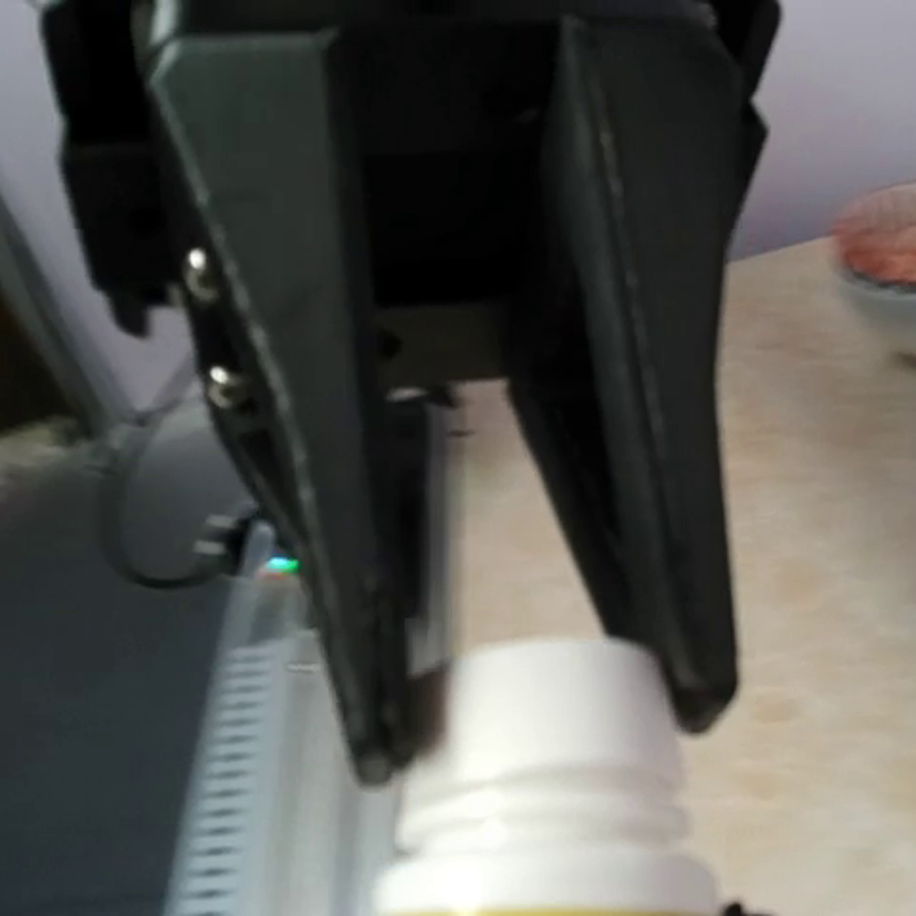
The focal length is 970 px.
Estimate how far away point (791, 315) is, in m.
0.614
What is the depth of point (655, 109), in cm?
10.7
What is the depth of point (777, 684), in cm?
39.8
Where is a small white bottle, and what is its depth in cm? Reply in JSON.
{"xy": [539, 796], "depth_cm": 8.1}
